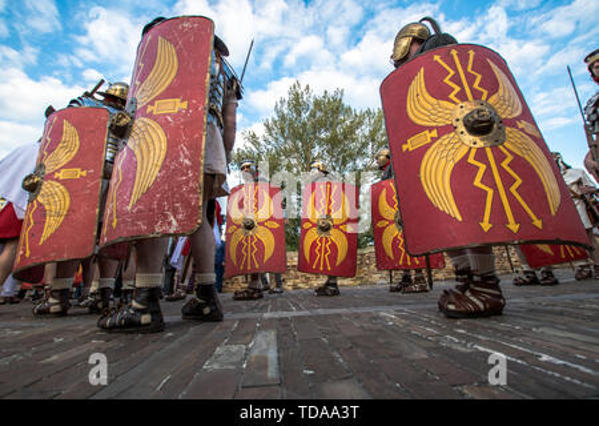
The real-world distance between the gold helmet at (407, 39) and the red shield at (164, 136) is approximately 1.36m.
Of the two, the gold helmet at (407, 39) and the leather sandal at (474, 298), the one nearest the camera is the leather sandal.
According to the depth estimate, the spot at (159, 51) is 1.38m from the camera.
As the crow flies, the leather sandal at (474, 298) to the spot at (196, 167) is 1.18m.
